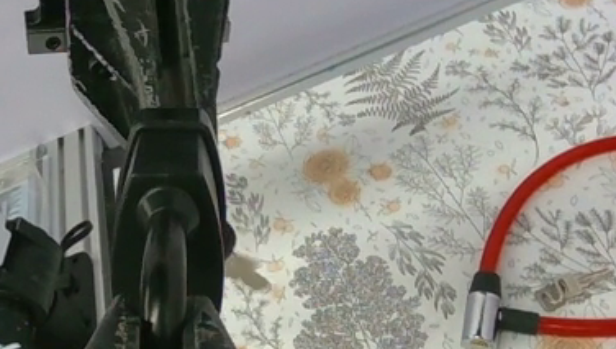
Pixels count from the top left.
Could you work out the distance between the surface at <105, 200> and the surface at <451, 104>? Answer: About 38.0 cm.
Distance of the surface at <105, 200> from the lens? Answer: Approximately 78.4 cm.
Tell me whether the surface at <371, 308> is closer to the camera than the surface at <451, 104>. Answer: yes
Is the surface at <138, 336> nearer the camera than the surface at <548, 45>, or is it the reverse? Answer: It looks like the surface at <138, 336> is nearer.
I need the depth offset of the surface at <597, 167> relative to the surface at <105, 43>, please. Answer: That's about 40.1 cm.
